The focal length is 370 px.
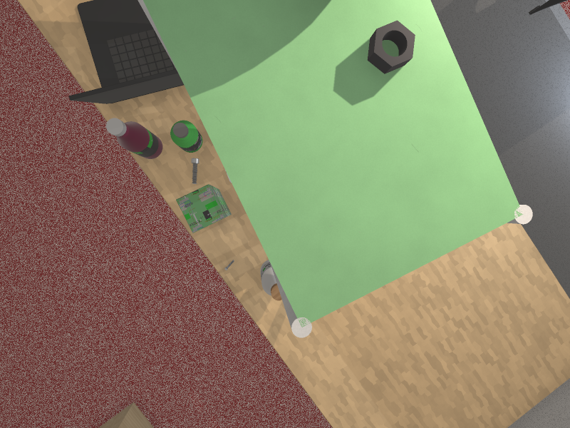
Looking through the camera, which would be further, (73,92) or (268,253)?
(73,92)

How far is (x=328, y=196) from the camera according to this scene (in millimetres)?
246

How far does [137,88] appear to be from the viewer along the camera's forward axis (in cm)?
74.8

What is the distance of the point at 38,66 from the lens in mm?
1500

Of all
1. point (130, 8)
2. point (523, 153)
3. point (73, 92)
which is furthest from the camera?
point (73, 92)

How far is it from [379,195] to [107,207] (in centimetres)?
152.1

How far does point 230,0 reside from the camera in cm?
23.7

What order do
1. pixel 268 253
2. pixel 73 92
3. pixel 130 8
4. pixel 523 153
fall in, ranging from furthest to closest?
pixel 73 92, pixel 523 153, pixel 130 8, pixel 268 253

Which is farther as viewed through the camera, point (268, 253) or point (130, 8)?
point (130, 8)

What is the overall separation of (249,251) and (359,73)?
712mm

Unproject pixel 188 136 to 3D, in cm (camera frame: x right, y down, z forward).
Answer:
(-20.8, -16.6, 78.9)

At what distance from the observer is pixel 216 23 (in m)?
0.237

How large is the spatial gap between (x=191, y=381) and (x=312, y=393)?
843 mm

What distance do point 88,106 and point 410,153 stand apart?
1.609 metres

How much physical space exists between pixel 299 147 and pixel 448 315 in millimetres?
897

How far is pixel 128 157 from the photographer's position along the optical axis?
1541 millimetres

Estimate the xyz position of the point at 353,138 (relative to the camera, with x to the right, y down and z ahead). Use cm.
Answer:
(4.6, -5.1, 24.7)

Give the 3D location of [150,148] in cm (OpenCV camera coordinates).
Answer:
(-29.5, -14.5, 80.5)

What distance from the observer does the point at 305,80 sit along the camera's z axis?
0.796 ft

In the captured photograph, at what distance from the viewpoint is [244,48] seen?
23.9 cm

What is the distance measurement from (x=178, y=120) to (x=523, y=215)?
801 millimetres

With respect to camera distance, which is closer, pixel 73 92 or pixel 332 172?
pixel 332 172

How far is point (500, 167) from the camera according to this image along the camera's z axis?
25.6 centimetres
